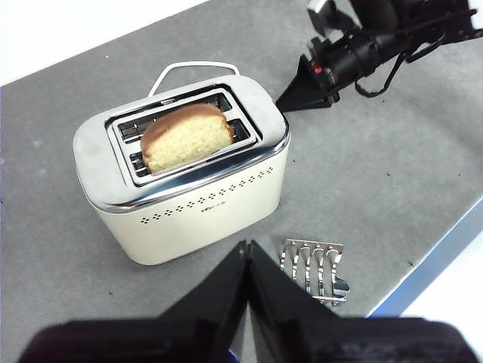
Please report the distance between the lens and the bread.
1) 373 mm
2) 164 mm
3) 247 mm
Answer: 1
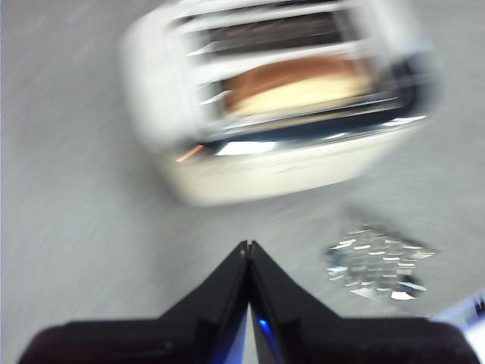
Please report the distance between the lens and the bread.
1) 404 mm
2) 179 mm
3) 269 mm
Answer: 3
